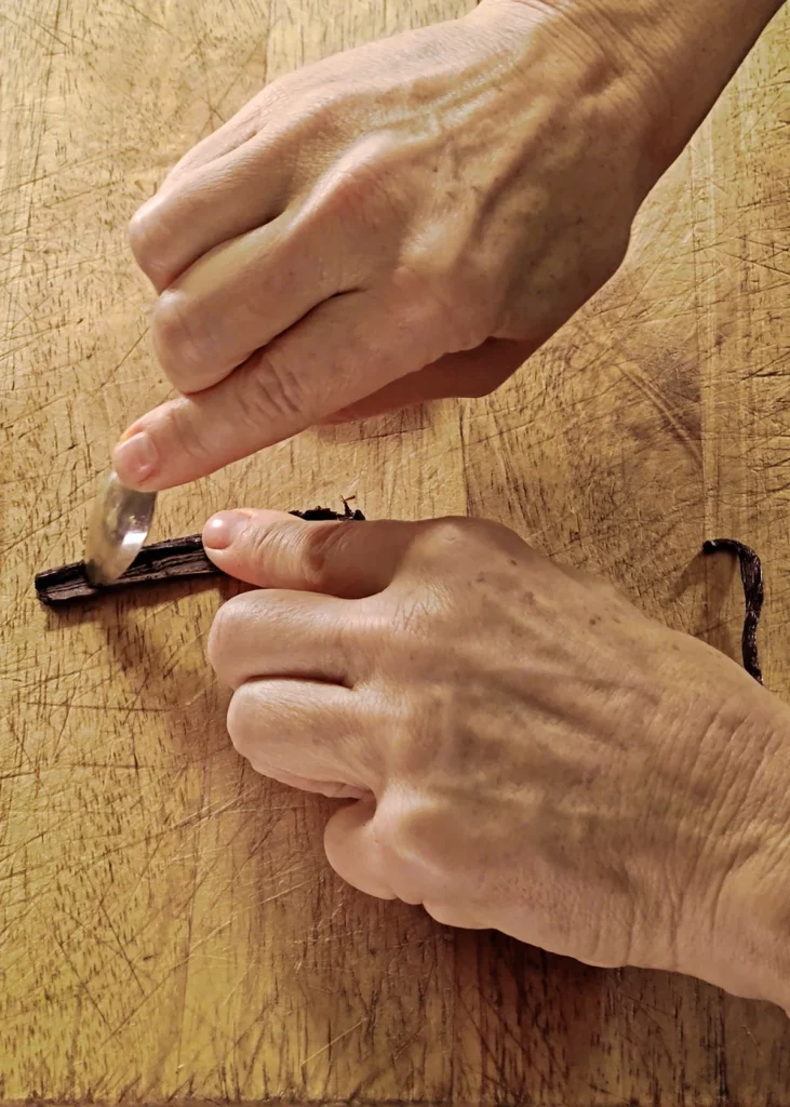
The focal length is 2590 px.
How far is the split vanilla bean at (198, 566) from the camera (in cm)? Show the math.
Opposite edges: (37, 593), (364, 518)
Real size ~ 7.7 cm
Size in pixels = sqrt((364 - 37)**2 + (593 - 518)**2) = 335 px
Depth = focal length * real size / size in pixels = 2590 * 7.7 / 335 = 59.5 cm
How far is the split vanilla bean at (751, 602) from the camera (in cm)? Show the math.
Opposite edges: (708, 539), (762, 684)
Real size ~ 3.4 cm
Size in pixels = sqrt((762 - 708)**2 + (684 - 539)**2) = 155 px
Depth = focal length * real size / size in pixels = 2590 * 3.4 / 155 = 56.8 cm
